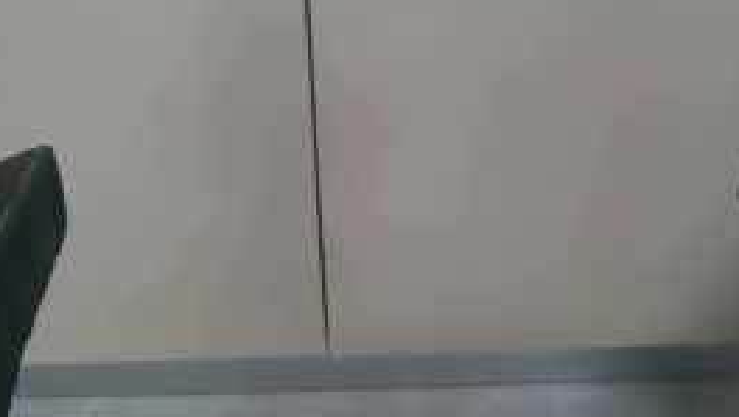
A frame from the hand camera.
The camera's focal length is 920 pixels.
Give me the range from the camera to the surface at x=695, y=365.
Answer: I'd say 0.903 meters.
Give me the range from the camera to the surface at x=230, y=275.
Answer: I'd say 0.723 meters.
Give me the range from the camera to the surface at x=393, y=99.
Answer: I'd say 0.622 meters.
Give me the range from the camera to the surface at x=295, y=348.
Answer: I'd say 0.784 meters.
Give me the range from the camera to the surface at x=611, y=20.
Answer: I'd say 0.591 meters.
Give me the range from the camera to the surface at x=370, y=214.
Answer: I'd say 0.689 meters.
